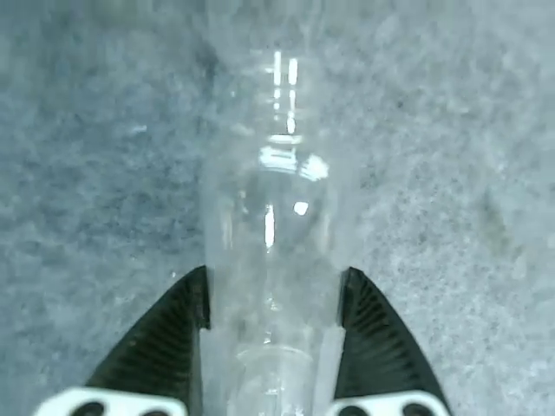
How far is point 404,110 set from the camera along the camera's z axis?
0.161 metres

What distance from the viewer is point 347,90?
0.158m

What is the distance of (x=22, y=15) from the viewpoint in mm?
147

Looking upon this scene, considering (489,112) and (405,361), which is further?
(489,112)

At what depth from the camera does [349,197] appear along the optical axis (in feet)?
0.522

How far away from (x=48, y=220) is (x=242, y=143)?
79 mm

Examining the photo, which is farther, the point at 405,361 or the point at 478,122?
the point at 478,122

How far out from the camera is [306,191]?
0.142m

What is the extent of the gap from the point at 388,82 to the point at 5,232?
6.27 inches

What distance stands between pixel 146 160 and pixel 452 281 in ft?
0.438

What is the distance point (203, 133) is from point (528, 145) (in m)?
0.136

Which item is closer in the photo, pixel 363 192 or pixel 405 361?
pixel 405 361

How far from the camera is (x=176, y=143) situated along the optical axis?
0.153m

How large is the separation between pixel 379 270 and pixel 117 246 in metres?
0.104

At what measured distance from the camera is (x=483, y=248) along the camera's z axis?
0.541 ft

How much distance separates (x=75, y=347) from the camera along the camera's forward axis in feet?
0.491

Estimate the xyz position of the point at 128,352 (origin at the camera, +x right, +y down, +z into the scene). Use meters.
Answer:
(-0.035, 0.032, 0.086)

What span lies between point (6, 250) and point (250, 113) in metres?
0.105

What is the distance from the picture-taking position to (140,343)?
0.293 ft

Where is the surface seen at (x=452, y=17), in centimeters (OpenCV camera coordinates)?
(6.8, -7.9, 16.2)

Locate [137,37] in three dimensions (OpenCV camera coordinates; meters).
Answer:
(-0.058, -0.066, 0.151)
